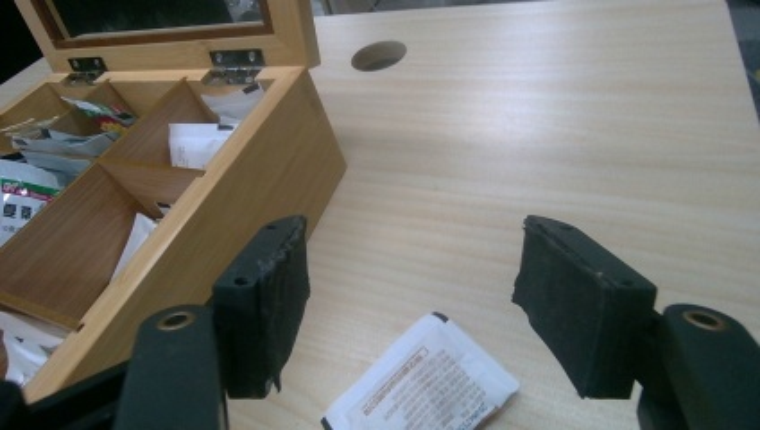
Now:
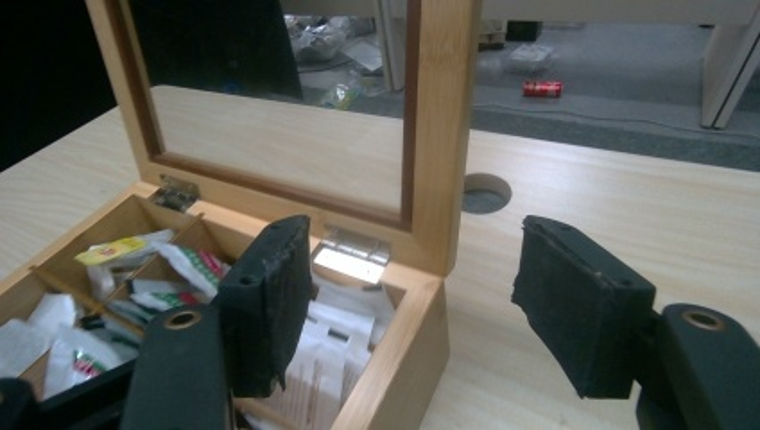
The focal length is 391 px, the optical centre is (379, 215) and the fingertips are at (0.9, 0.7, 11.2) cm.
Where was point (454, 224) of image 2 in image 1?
[304, 12]
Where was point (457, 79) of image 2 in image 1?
out of view
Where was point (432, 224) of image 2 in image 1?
[288, 18]
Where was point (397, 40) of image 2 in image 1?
out of view
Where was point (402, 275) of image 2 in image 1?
[272, 71]
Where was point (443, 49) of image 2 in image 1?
out of view
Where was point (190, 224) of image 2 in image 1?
[99, 87]
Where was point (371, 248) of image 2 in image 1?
[249, 61]
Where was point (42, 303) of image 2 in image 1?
out of view
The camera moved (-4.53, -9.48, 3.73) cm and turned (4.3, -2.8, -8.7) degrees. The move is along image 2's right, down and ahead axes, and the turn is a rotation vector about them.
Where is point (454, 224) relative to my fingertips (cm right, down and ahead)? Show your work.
Match in image 1: (304, 12)
Lens distortion: small
With the camera's turn undone = (304, 12) rotated by (-4.3, 2.8, 8.7) degrees = (354, 42)
Disparity in y = 42 - 224 = -182 px
Pixels from centre = 42 - 215 = -173 px
Depth = (focal length * move down - pixels from centre * move ahead) / disparity = (391 * (-9.48) - (-173) * 3.73) / (-182) = (-3706.68 - (-645.29)) / (-182) = -3061.39 / (-182) = 16.8 cm
Right of the camera = (x - centre x) * depth / focal length = (454 - 379) * 16.8 / 391 = 3.2 cm
Down from the camera = (y - centre y) * depth / focal length = (224 - 215) * 16.8 / 391 = 0.4 cm
Offset = (right, down, depth) - fingertips = (3.2, 0.4, 16.8) - (0.9, 0.7, 11.2) = (2.3, -0.3, 5.6) cm
Between the fingers? no
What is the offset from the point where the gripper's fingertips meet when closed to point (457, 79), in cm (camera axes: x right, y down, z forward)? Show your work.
Match in image 1: out of view, so can't triangulate
Depth ~ 13.8 cm
Right of the camera = (x - centre x) * depth / focal length = (457 - 379) * 13.8 / 391 = 2.8 cm
Down from the camera = (y - centre y) * depth / focal length = (79 - 215) * 13.8 / 391 = -4.8 cm
Offset = (right, down, depth) - fingertips = (2.8, -4.8, 13.8) - (0.9, 0.7, 11.2) = (1.9, -5.5, 2.6) cm
Between the fingers? no
